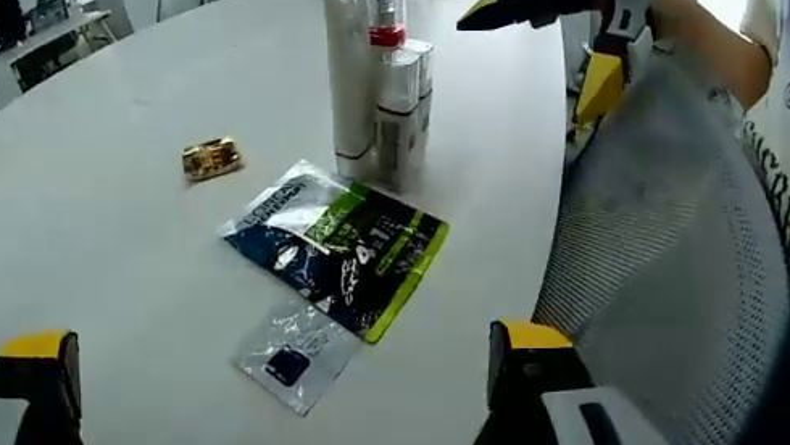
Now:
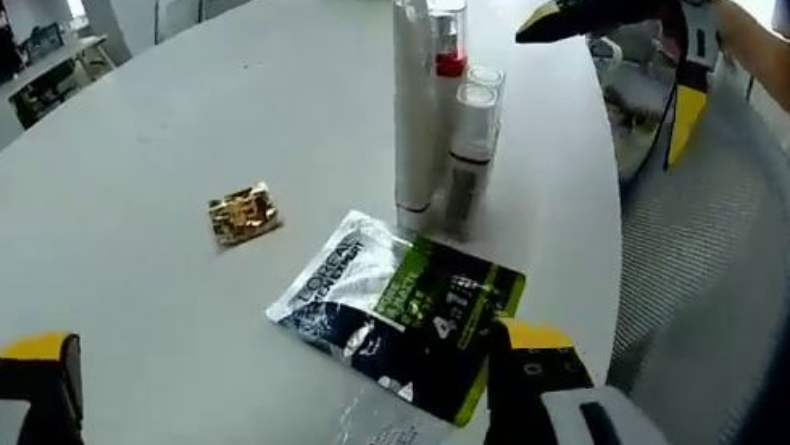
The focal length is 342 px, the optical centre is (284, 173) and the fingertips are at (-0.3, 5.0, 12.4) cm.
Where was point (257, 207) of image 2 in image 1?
[223, 153]
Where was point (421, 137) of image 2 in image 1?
[354, 95]
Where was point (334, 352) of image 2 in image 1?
[266, 265]
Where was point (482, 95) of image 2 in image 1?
[405, 57]
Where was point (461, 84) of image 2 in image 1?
[391, 50]
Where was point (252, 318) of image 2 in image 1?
[204, 236]
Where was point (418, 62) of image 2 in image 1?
[348, 30]
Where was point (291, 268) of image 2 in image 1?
[243, 199]
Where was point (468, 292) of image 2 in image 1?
[391, 230]
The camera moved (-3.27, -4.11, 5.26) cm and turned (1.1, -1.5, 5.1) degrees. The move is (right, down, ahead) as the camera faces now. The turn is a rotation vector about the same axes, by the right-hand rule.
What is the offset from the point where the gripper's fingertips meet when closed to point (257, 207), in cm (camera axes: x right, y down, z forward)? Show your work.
Match in image 1: (223, 153)
Lens distortion: small
Corrected for the turn = (223, 153) rotated by (-1.1, 1.5, -5.1) degrees = (231, 165)
Disparity in y = 165 − 207 = -42 px
Pixels from centre = 165 − 173 = -8 px
Depth = (focal length × move down − pixels from centre × move ahead) / disparity = (342 × (-4.11) − (-8) × 5.26) / (-42) = (-1405.62 − (-42.08)) / (-42) = -1363.54 / (-42) = 32.5 cm
Right of the camera = (x − centre x) × depth / focal length = (257 − 284) × 32.5 / 342 = -2.6 cm
Down from the camera = (y − centre y) × depth / focal length = (207 − 173) × 32.5 / 342 = 3.2 cm
Offset = (right, down, depth) − fingertips = (-2.6, 3.2, 32.5) − (-0.3, 5.0, 12.4) = (-2.3, -1.8, 20.1) cm
Between the fingers? no
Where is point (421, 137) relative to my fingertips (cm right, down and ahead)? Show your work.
Match in image 1: (354, 95)
Lens distortion: too large to triangulate
Depth by eye ≈ 19.5 cm
Right of the camera ≈ 8.4 cm
Down from the camera ≈ -2.2 cm
Offset = (right, down, depth) − fingertips = (8.4, -2.2, 19.5) − (-0.3, 5.0, 12.4) = (8.7, -7.2, 7.1) cm
Between the fingers? no
